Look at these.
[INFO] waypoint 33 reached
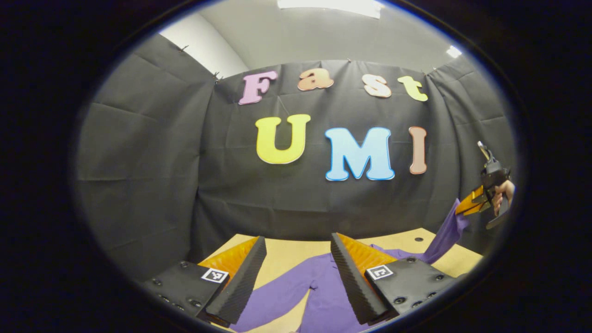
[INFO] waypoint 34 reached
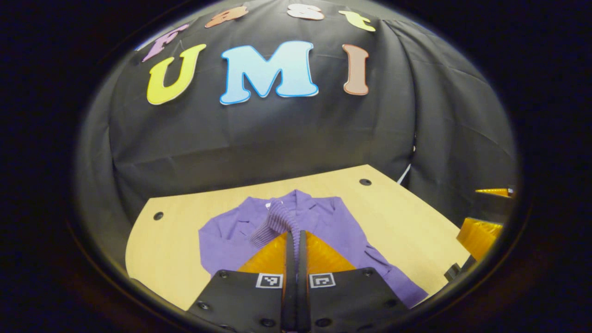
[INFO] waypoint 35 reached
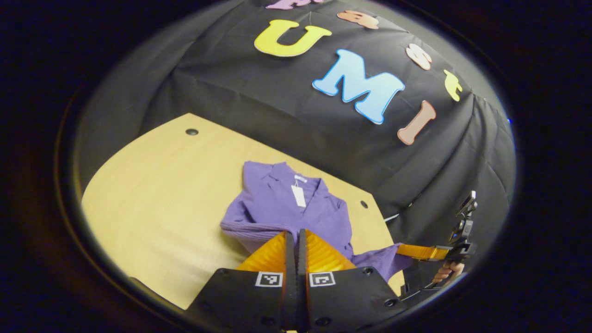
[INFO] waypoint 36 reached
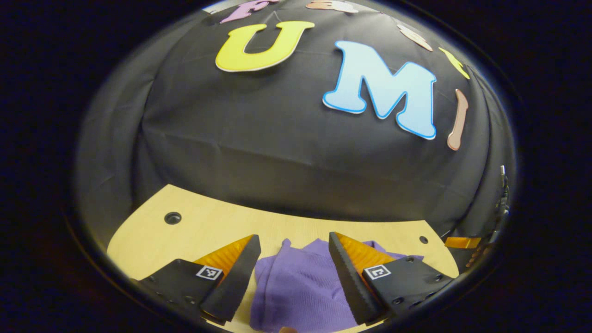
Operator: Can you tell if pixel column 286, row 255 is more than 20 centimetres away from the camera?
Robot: yes
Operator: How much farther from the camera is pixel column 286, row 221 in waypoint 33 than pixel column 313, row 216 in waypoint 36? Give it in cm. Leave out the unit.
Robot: 32.4
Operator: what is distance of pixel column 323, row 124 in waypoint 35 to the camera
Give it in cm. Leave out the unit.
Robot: 67.2
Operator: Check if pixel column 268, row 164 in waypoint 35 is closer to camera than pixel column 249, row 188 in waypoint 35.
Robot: no
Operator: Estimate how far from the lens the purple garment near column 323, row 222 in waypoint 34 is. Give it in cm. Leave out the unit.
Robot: 40.5
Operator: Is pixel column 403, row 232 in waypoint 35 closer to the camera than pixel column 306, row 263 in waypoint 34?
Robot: no
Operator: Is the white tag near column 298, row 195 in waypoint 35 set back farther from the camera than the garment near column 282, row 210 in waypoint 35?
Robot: yes
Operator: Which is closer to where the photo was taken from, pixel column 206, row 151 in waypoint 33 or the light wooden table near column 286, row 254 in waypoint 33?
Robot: light wooden table near column 286, row 254 in waypoint 33
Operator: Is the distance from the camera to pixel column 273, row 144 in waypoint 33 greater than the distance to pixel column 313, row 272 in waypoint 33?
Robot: yes
